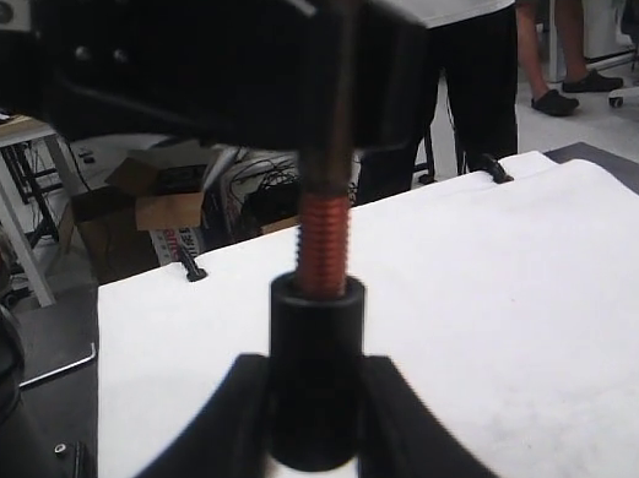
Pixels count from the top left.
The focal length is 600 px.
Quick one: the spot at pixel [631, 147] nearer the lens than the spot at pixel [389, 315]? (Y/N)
N.
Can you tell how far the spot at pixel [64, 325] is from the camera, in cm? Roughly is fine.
66 centimeters.
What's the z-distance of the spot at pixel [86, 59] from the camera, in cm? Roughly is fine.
13 centimeters.
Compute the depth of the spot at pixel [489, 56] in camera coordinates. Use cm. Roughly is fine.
144 centimeters.
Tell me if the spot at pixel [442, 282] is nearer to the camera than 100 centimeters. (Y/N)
Y.
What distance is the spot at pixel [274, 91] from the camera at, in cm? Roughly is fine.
10 centimeters.
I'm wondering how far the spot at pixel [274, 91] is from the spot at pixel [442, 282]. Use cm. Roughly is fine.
52 centimeters.
